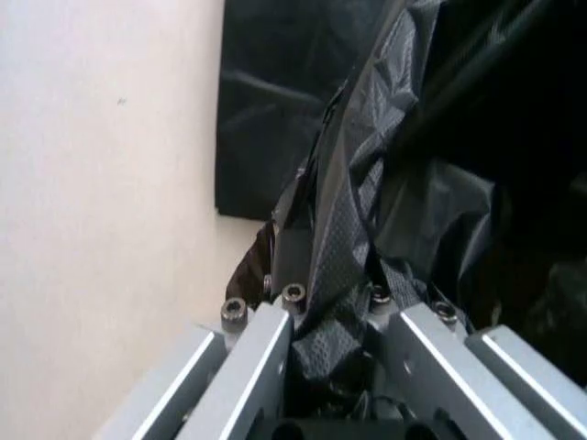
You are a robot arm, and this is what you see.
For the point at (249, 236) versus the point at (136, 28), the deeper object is the point at (249, 236).
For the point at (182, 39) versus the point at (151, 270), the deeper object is the point at (151, 270).
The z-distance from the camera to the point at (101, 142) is thirty-four centimetres.
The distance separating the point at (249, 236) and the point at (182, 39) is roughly nineteen centimetres.
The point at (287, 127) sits thirty-five centimetres from the camera.
